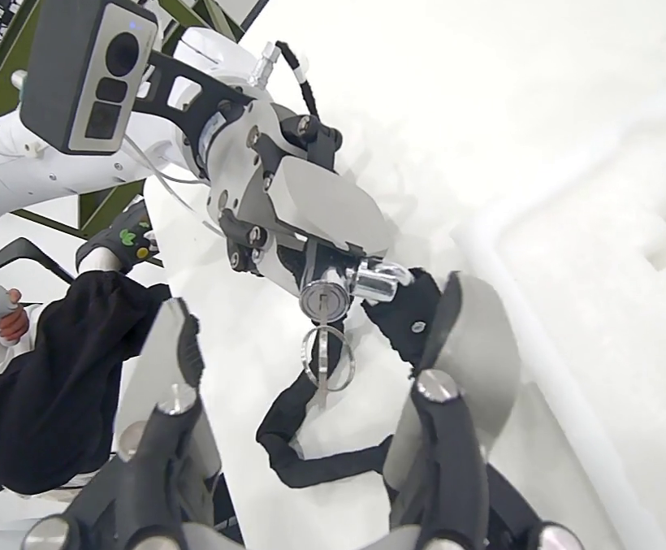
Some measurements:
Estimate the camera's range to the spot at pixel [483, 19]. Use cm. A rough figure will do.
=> 31 cm from the camera.
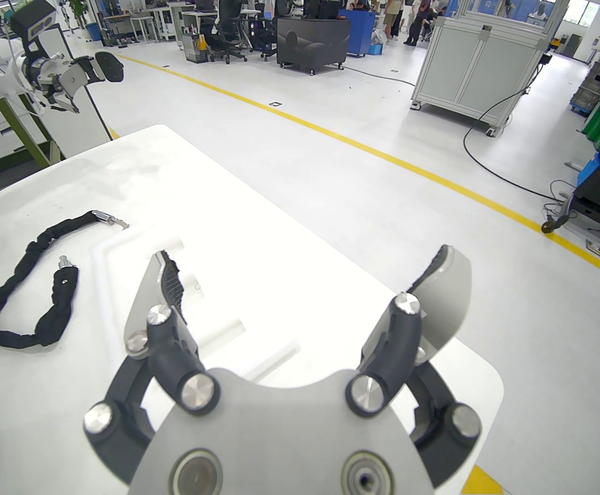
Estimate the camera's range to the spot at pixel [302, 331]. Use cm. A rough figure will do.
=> 31 cm from the camera.
